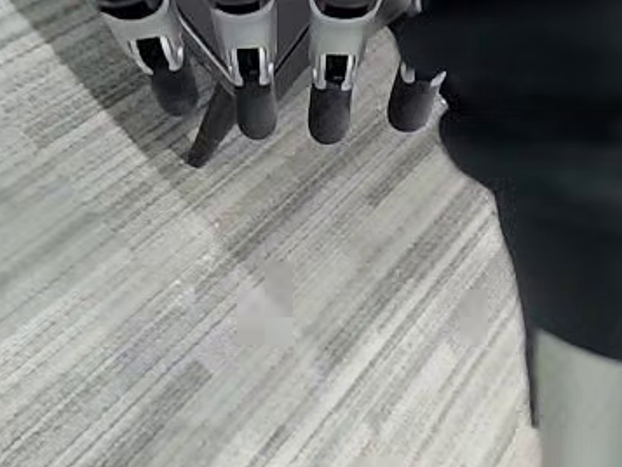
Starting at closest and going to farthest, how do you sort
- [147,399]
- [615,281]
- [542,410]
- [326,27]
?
[615,281]
[542,410]
[326,27]
[147,399]

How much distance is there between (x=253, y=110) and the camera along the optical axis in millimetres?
177

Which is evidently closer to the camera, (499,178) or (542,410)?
(499,178)

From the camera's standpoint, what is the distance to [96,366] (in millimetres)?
558

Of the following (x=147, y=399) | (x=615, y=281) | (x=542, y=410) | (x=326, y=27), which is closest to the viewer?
(x=615, y=281)

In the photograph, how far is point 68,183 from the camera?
577 millimetres

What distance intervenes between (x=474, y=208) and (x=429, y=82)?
0.746m

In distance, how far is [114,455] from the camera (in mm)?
553

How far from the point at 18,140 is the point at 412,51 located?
0.586 metres

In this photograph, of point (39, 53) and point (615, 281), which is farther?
point (39, 53)

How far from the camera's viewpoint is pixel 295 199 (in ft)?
2.296

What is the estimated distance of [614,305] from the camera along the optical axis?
7.6 centimetres

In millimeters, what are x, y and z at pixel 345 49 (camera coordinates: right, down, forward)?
(9, -51, 148)

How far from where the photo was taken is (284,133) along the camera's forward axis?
0.713 meters

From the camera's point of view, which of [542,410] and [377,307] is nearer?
[542,410]

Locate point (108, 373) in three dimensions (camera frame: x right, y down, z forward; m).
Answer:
(-0.208, 0.143, 0.562)

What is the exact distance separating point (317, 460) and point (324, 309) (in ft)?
0.566

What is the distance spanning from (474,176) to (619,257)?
21mm

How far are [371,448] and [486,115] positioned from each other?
663 millimetres

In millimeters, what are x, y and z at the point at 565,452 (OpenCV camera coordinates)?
(44, 38, 98)

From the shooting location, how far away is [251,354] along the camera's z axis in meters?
0.631

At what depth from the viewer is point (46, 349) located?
54.2 cm

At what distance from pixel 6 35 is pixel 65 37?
0.193 feet
